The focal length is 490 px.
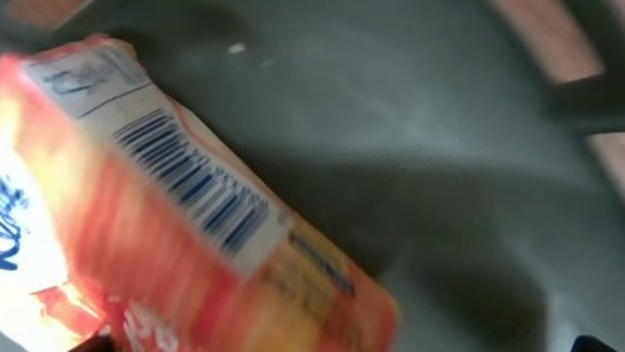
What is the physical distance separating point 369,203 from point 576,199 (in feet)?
0.142

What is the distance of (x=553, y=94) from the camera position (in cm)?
9.8

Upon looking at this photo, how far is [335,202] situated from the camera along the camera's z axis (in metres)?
0.108

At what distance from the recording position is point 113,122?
3.28 inches

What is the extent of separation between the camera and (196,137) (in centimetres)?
9.5

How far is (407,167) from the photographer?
106 mm

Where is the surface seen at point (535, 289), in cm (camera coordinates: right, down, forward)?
(5.0, 2.5, 10.7)

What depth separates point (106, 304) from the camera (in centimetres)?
8.0

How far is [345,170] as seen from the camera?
0.107 metres

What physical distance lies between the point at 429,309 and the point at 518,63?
0.183ft

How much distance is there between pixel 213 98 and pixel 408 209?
0.049 metres

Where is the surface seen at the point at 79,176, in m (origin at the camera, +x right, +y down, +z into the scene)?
(-0.038, 0.000, 0.079)

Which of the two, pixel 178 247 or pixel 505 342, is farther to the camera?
pixel 505 342

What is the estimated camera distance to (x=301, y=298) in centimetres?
8.7

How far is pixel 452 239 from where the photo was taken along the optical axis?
0.108 meters

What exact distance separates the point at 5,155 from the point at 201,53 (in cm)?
4.2

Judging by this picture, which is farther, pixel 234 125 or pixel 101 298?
pixel 234 125

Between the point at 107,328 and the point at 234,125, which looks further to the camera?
the point at 234,125

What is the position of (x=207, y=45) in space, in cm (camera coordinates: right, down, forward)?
(-2.2, -2.7, 10.2)

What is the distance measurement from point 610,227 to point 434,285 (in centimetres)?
3.9
